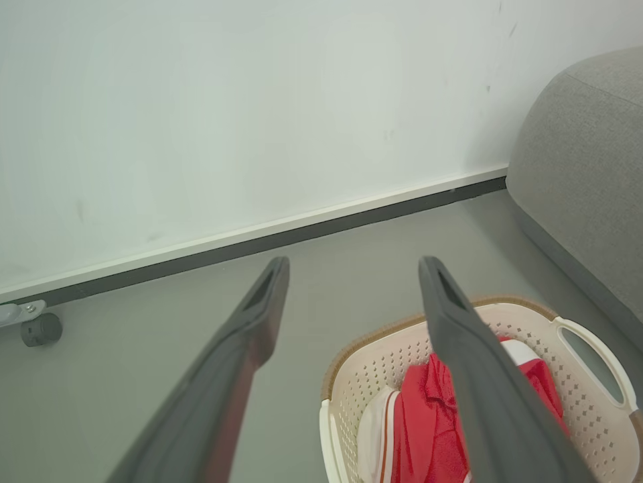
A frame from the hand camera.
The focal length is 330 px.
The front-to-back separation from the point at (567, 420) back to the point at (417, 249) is 0.308 meters.
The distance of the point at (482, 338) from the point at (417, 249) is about 0.601 meters.
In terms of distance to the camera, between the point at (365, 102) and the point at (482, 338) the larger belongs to the point at (365, 102).
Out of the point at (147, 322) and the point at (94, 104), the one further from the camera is the point at (147, 322).
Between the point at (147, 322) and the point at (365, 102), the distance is 0.559 meters.
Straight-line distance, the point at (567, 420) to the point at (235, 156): 0.615 meters.
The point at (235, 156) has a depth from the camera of 0.573 meters.
